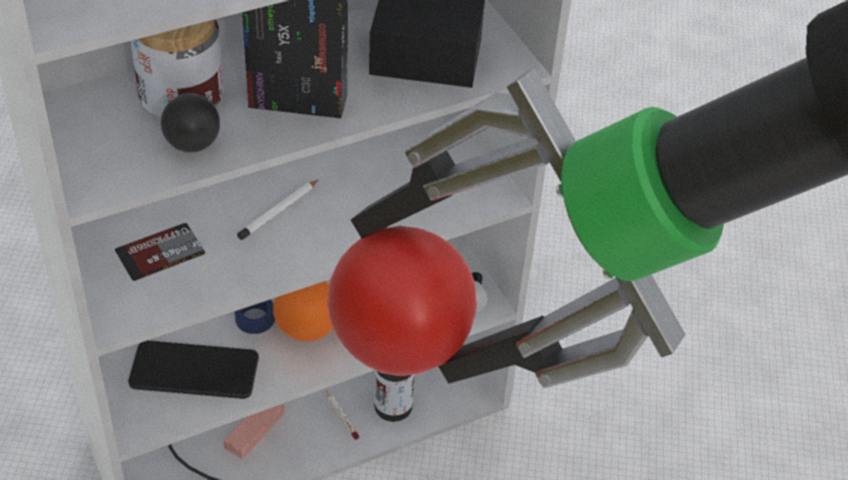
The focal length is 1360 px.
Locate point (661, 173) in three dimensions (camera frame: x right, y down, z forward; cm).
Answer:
(8.0, -2.2, 45.9)

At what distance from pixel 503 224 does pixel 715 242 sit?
1.181 metres

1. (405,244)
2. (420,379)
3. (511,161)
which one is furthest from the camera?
(420,379)

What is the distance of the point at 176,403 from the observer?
1588 mm

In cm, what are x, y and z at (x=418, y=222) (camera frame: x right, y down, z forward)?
(-0.6, -2.0, 153.7)

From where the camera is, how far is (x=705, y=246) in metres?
0.470

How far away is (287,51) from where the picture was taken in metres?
1.306

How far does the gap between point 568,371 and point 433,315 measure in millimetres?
56

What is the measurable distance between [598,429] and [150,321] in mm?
690

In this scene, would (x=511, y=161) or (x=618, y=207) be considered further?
(x=511, y=161)

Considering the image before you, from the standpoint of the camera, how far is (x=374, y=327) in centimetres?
52.7

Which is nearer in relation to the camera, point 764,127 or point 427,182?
point 764,127

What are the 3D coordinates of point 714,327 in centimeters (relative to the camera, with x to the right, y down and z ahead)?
(42.2, 12.7, 197.1)

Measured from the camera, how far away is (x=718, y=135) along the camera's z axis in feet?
1.459

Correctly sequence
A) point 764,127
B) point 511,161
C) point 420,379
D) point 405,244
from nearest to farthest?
point 764,127 < point 511,161 < point 405,244 < point 420,379

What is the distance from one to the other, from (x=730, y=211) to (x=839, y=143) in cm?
5.4

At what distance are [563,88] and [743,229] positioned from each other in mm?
413

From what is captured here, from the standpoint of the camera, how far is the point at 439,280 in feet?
1.729

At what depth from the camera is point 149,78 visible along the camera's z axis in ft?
4.302

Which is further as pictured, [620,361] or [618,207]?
[620,361]

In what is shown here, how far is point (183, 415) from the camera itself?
5.173ft

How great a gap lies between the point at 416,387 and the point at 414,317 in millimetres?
1348

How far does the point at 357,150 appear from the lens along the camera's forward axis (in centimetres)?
161.3
